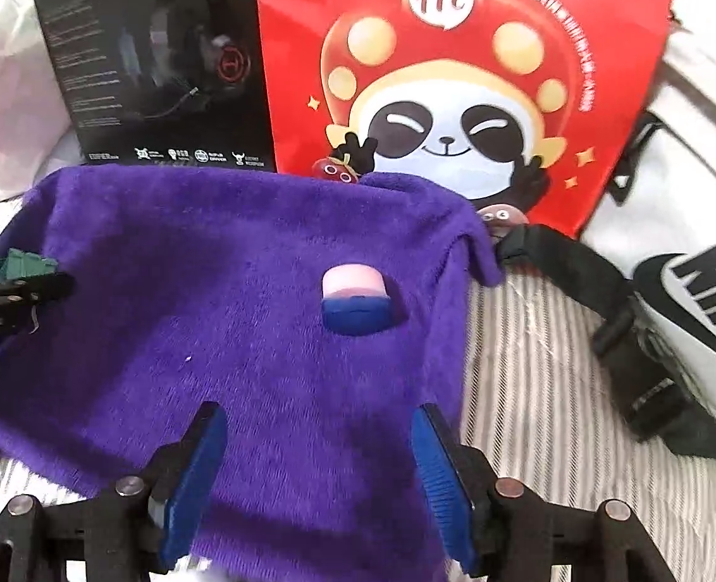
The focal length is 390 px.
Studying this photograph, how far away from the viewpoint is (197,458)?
0.261 feet

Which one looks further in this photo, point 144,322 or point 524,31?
point 144,322

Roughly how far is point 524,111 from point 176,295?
0.232 meters

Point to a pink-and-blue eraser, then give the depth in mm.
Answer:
[356,302], 200 mm

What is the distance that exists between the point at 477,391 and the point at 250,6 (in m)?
0.261

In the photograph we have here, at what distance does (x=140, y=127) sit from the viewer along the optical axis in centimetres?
26.7

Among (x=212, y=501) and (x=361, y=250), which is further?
(x=361, y=250)

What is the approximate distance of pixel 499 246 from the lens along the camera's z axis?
9.48 inches

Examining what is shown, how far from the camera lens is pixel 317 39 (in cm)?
18.7

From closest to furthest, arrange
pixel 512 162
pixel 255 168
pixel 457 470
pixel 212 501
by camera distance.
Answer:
pixel 457 470
pixel 212 501
pixel 512 162
pixel 255 168

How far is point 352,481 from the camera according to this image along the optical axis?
15.9cm

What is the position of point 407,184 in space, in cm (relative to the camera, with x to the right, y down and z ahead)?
(3.0, -6.5, 23.0)

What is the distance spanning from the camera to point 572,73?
0.543ft

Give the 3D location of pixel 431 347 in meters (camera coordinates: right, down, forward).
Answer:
(0.036, 0.027, 0.186)

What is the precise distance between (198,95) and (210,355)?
187mm

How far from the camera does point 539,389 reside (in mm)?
199

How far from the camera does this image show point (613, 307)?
20.7cm

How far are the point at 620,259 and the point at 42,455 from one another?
0.352 m
